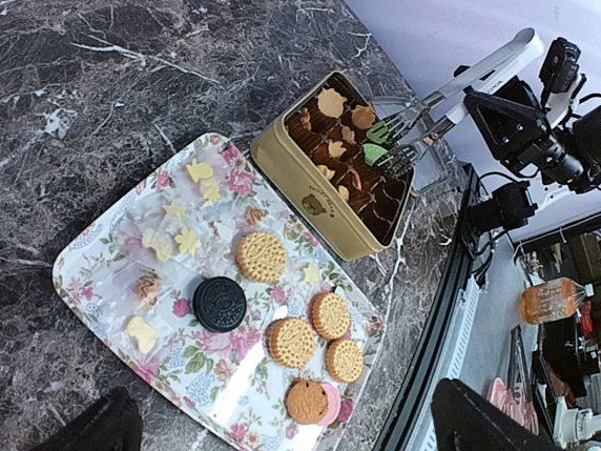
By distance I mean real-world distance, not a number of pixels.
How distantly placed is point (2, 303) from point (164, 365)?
12.9cm

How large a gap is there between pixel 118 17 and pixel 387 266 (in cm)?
44.9

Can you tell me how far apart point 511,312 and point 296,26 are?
77.8cm

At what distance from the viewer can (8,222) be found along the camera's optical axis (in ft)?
0.654

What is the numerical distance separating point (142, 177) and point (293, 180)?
6.00 inches

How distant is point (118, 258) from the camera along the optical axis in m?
0.242

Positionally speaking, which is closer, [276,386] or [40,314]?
[40,314]

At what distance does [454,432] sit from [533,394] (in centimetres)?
93.0

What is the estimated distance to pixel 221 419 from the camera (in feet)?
0.849

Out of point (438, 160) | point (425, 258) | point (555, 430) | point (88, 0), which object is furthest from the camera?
point (555, 430)

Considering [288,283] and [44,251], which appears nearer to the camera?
[44,251]

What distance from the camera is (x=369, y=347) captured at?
0.391 metres

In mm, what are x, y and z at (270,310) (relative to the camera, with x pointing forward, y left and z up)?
(323, 27, -78)

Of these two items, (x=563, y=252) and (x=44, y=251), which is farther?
(x=563, y=252)

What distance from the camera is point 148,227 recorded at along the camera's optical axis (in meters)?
0.263

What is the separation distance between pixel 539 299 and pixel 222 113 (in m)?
0.880

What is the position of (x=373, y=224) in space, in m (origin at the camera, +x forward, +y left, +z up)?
(0.400, -0.082, 0.001)

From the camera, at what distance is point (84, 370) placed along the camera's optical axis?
0.207m

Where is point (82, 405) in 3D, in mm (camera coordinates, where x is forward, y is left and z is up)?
(197, 150, -127)

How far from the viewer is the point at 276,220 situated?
0.362 meters

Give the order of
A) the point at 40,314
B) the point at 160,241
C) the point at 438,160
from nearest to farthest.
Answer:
the point at 40,314
the point at 160,241
the point at 438,160

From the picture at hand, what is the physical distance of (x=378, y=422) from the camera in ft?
1.226

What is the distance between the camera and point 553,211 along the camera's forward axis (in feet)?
2.671
